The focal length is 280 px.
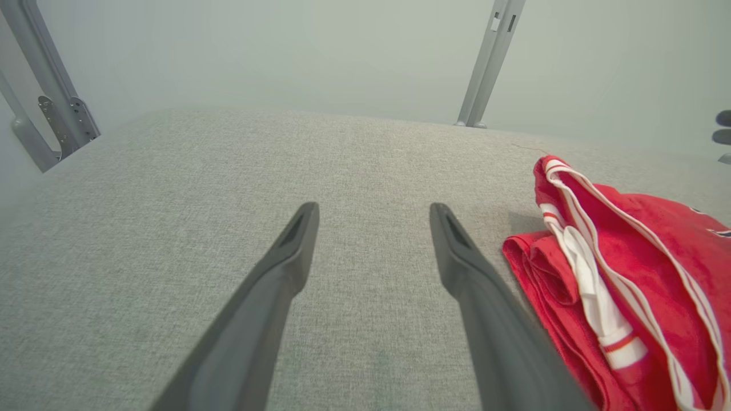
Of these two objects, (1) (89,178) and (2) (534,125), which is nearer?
(1) (89,178)

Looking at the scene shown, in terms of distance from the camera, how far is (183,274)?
0.173m

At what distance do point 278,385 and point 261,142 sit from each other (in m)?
0.235

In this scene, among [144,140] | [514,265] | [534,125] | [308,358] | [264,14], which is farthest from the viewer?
[534,125]

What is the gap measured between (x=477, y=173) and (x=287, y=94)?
457 millimetres

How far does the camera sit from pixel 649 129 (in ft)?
2.429

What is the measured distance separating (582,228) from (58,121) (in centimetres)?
95.3

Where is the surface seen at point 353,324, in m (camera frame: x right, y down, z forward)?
(-0.007, 0.074, 0.160)

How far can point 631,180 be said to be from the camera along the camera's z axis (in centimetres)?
32.0

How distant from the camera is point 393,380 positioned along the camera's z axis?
0.142m

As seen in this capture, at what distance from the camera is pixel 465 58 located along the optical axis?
1.868ft

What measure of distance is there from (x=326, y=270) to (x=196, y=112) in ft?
0.977

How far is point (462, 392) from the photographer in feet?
0.461

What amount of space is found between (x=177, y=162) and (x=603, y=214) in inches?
14.04

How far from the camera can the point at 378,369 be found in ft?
0.475

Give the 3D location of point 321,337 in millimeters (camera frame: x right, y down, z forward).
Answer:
(-25, 78, 154)

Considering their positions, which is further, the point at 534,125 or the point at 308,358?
the point at 534,125

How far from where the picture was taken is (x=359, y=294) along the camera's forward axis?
0.174 meters

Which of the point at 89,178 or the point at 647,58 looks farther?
the point at 647,58

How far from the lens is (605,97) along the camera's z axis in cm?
66.3

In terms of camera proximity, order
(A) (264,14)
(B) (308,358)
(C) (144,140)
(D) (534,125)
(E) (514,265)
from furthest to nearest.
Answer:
(D) (534,125)
(A) (264,14)
(C) (144,140)
(E) (514,265)
(B) (308,358)

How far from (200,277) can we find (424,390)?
0.477 feet

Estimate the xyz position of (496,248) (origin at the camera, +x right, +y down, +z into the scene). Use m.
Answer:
(0.100, 0.040, 0.214)
